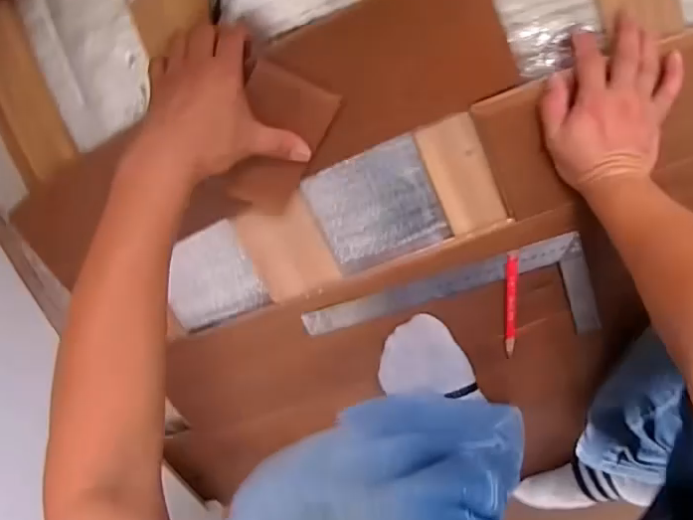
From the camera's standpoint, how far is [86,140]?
0.60m

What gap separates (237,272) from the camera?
66.8cm

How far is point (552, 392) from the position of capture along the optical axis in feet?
2.29

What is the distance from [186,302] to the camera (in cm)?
69.3

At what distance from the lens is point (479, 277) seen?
61.3cm

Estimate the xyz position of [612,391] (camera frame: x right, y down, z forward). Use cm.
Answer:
(30.4, 16.0, 66.4)

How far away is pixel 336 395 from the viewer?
0.70 m

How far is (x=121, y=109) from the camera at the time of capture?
0.58 metres

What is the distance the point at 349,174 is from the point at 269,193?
0.08 meters

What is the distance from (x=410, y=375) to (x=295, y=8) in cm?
38.5

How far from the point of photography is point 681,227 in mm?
396

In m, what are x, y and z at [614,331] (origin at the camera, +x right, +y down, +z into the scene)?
(0.308, 0.087, 0.666)

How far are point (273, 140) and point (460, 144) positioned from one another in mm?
179

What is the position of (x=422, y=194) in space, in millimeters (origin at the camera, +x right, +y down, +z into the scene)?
(75, -65, 606)

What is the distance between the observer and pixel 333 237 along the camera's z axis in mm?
638
